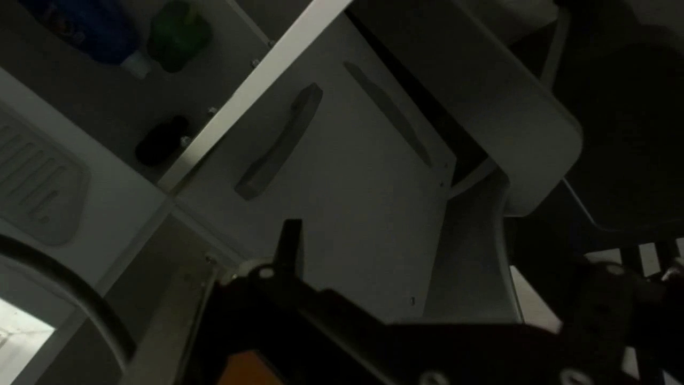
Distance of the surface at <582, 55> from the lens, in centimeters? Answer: 59.9 centimeters
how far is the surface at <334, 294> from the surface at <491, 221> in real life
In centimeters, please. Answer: 30.1 centimeters
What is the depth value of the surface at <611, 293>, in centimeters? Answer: 9.8 centimeters
